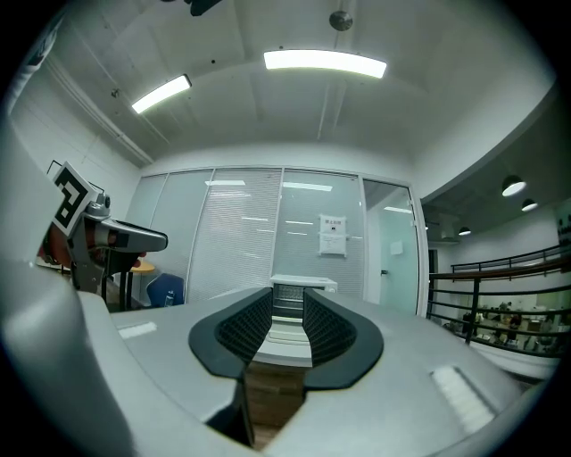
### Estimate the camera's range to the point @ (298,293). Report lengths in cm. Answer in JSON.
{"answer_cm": 94}

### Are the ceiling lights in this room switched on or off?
The ceiling lights are switched on.

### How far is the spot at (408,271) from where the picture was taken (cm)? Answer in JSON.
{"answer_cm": 149}

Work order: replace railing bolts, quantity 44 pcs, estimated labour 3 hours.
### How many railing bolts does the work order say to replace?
The work order says to replace 44 pcs of railing bolts.

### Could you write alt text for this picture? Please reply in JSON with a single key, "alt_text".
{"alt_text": "Fisheye view from a robot gripper with black ribbed fingers, facing a glass-walled room under bright ceiling lights, with a railing on the right."}

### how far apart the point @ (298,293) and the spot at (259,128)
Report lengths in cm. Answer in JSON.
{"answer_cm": 247}

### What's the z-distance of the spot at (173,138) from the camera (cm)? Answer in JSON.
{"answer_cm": 218}

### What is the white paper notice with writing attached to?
The white notice is on the glass wall.

